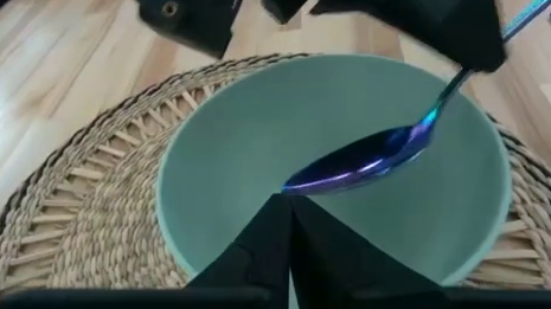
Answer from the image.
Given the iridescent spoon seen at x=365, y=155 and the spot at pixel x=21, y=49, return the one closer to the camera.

The iridescent spoon seen at x=365, y=155 is closer to the camera.

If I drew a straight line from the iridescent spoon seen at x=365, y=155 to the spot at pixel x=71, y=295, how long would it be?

~0.148m

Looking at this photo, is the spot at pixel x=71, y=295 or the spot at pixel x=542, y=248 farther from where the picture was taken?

the spot at pixel x=542, y=248

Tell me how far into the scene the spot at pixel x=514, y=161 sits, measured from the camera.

Depth: 0.252m.

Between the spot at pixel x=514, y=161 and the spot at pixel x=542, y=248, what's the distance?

I'd say 0.063m.

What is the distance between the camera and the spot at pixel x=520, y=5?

Depth: 0.384m.

